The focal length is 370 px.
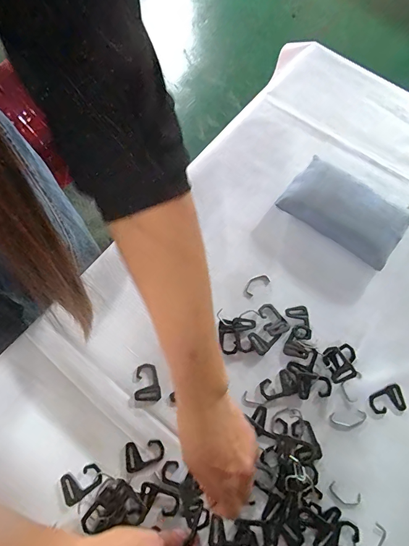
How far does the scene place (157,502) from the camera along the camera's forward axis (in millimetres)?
387

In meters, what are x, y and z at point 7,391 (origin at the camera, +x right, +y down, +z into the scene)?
(-0.228, 0.137, 0.427)

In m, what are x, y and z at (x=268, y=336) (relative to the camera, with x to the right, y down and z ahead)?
(0.079, 0.079, 0.460)

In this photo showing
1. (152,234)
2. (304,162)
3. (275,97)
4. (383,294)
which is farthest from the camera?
(275,97)

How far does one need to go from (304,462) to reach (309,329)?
0.497 ft

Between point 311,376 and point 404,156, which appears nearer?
point 311,376

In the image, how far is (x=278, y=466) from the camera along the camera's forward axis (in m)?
0.41

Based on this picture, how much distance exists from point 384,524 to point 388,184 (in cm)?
44.5

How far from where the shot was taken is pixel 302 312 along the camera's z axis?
1.561ft

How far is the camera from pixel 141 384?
43.5cm

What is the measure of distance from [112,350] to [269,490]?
23.5 centimetres

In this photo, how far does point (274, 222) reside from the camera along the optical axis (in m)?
0.52

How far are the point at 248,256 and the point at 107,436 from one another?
279 millimetres

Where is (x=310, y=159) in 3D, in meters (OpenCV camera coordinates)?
(0.163, -0.175, 0.570)

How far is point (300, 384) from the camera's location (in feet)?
1.45

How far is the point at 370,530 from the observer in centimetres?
38.9

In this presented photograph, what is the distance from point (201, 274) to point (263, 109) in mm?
442

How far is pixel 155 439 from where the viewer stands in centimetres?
41.3

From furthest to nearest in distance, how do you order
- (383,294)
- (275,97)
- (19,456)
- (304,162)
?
1. (275,97)
2. (304,162)
3. (383,294)
4. (19,456)

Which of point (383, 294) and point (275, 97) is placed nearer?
point (383, 294)

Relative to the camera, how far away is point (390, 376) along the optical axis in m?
0.45

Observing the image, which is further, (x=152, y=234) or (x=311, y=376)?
(x=311, y=376)

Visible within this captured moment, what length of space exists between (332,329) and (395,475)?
171 millimetres
